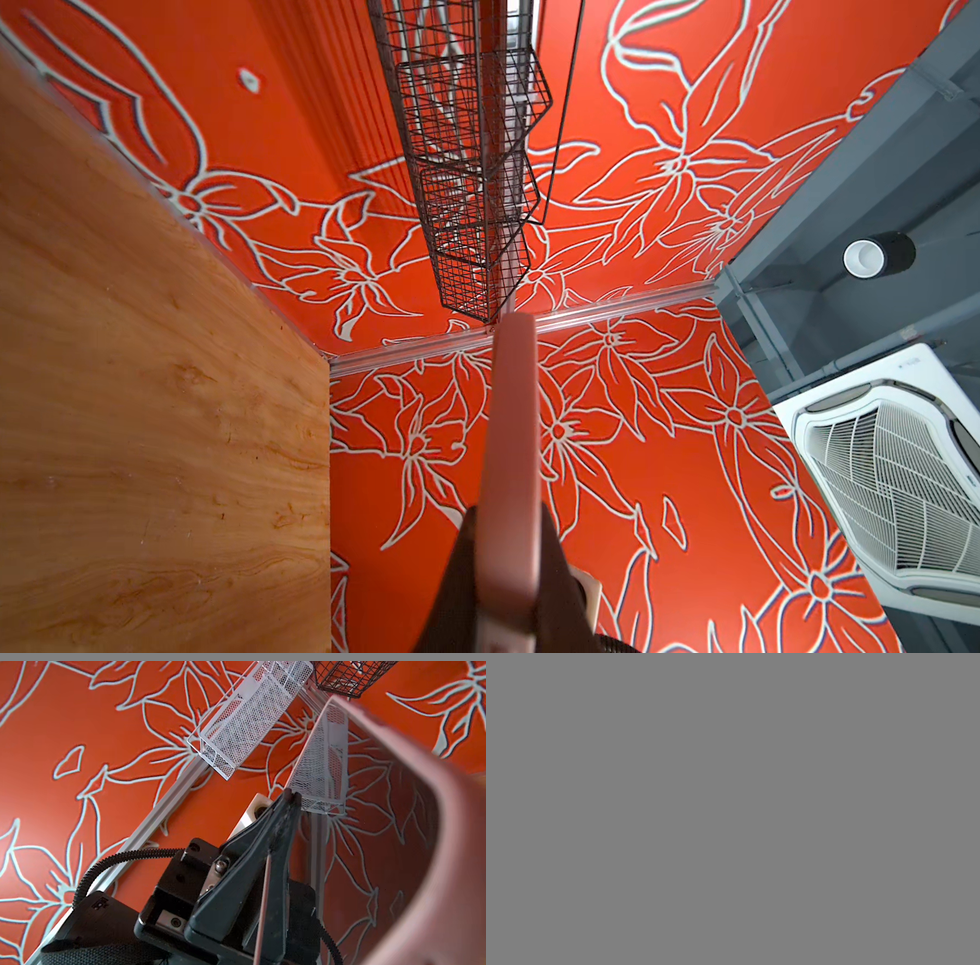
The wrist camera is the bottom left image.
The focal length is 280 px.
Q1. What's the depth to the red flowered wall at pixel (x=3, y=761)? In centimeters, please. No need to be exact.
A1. The camera sees the red flowered wall at pixel (x=3, y=761) at a depth of 63cm.

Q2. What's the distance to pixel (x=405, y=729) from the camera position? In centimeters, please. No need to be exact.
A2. The camera is separated from pixel (x=405, y=729) by 59cm.

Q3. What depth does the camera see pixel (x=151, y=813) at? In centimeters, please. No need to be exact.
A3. The camera sees pixel (x=151, y=813) at a depth of 64cm.

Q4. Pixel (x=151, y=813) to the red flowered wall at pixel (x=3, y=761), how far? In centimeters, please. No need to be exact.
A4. A straight line from pixel (x=151, y=813) to the red flowered wall at pixel (x=3, y=761) would be 31cm long.

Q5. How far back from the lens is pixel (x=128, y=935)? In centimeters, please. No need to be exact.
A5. Pixel (x=128, y=935) is at a depth of 21cm.

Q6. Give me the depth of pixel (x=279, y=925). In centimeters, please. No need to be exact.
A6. Pixel (x=279, y=925) is at a depth of 14cm.

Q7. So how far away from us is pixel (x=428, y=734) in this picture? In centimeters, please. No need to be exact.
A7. The z-distance from the camera to pixel (x=428, y=734) is 55cm.

